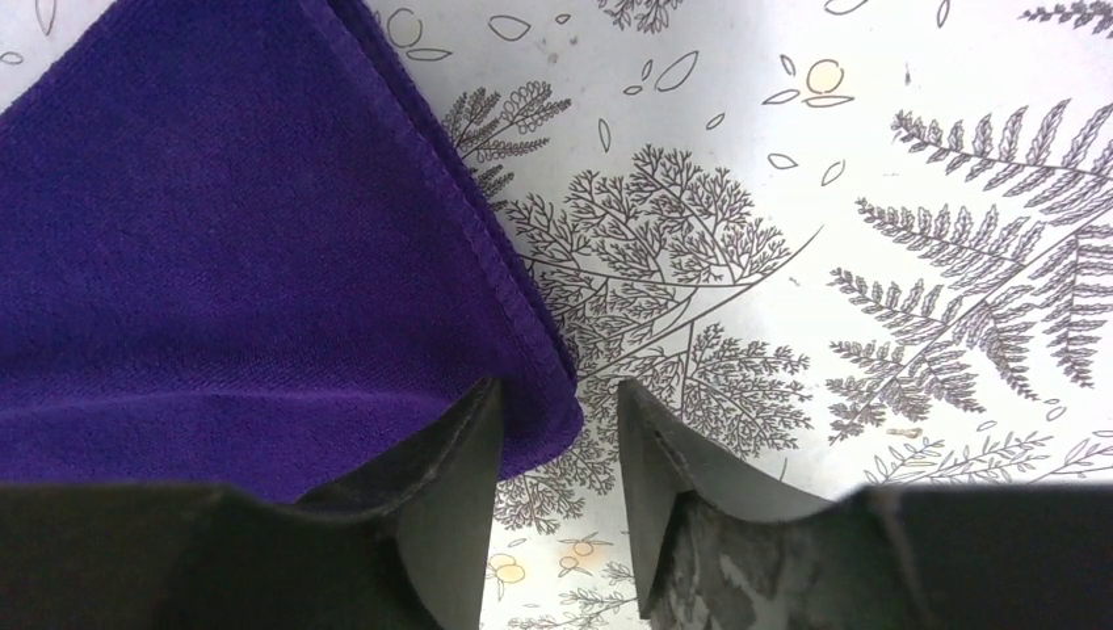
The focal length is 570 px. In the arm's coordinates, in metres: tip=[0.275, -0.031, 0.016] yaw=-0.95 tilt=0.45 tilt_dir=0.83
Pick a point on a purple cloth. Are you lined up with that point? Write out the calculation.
Purple cloth: pixel (268, 292)
Where the gripper would land: (560, 375)
Offset right in the picture ~ -0.084 m
Offset up in the picture ~ 0.018 m
Picture right, in the arm's axes = (cos(yaw), sin(yaw)) = (cos(-0.95), sin(-0.95)) = (0.582, -0.813)
Picture up, in the arm's axes = (-sin(yaw), cos(yaw)) = (0.813, 0.582)
Move = offset right * picture right + offset up * picture up = -0.084 * (0.582, -0.813) + 0.018 * (0.813, 0.582) = (-0.034, 0.079) m
Goal = tip + move = (0.275, -0.031) + (-0.034, 0.079) = (0.241, 0.048) m
Distance to move = sqrt((-0.034)**2 + 0.079**2) = 0.086 m
Lined up (within 0.02 m)? 0.086 >= 0.02, so no
